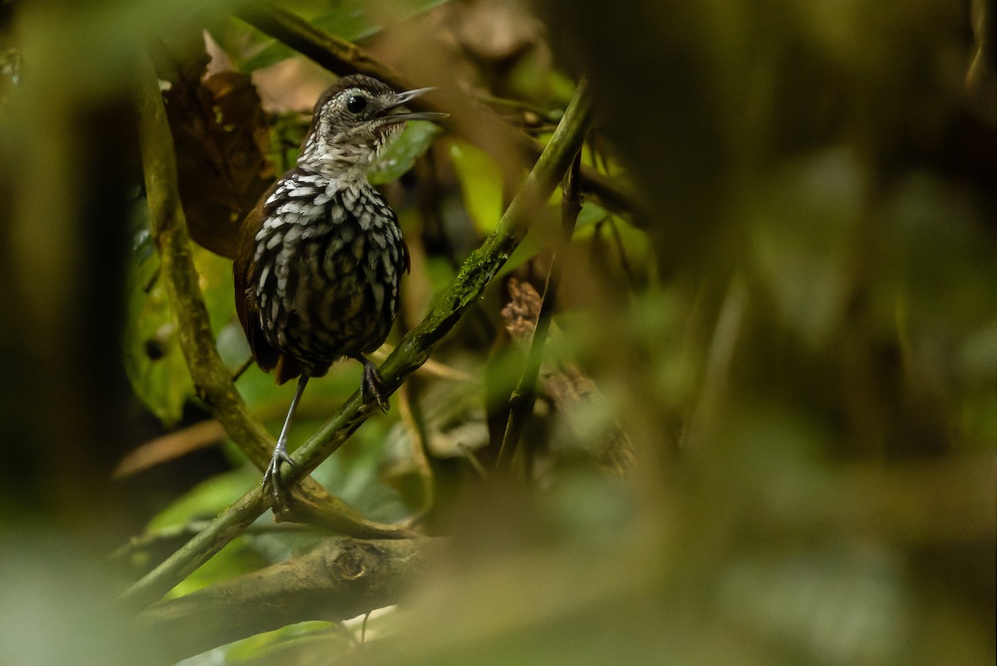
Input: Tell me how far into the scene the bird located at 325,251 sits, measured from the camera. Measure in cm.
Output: approx. 43.8 cm
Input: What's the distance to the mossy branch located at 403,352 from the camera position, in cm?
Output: approx. 40.5 cm
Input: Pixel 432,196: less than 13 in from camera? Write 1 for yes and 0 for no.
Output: 0
